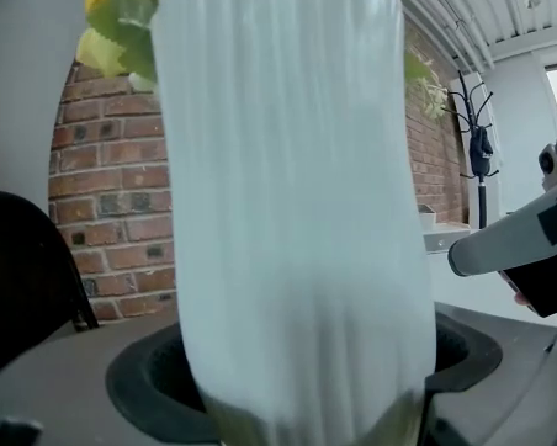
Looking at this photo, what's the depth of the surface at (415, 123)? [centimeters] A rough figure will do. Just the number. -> 78
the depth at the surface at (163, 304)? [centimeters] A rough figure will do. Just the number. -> 42
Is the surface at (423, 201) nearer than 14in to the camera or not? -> No.
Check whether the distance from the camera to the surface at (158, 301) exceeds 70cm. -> No.
